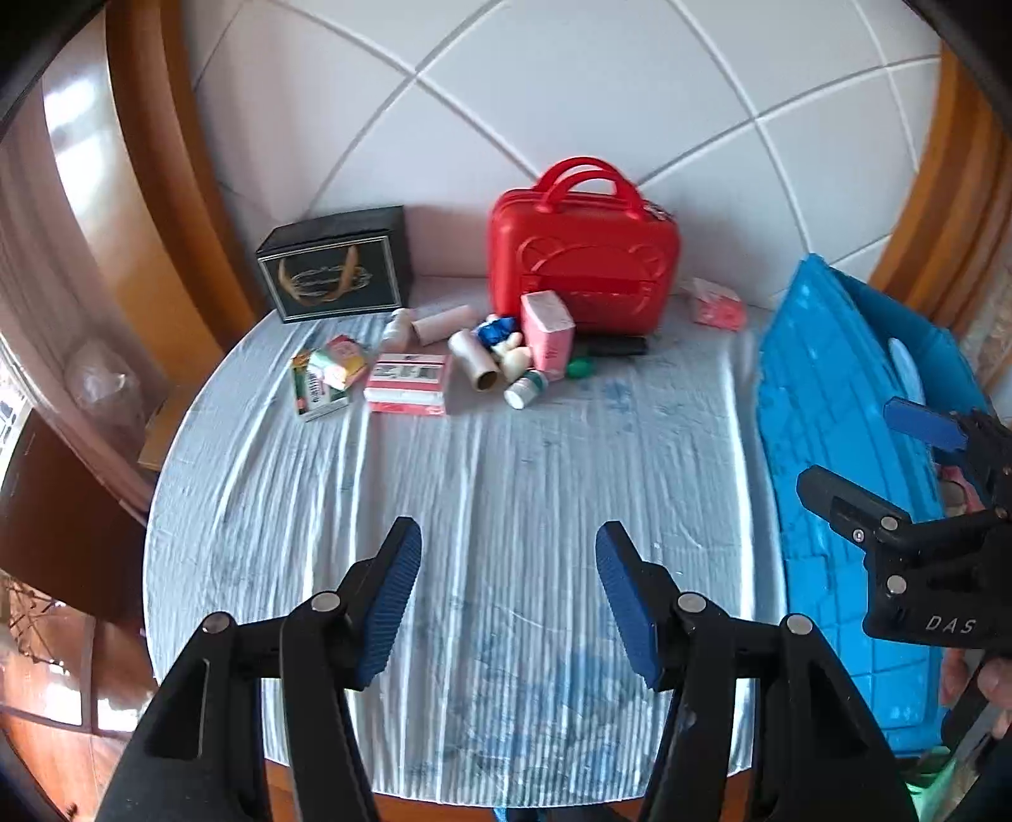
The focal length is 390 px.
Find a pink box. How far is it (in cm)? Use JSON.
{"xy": [546, 320], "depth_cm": 52.1}
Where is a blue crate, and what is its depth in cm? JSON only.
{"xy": [827, 384], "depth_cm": 32.3}
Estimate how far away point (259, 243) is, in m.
0.639
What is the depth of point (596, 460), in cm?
52.5
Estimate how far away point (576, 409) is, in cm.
57.6
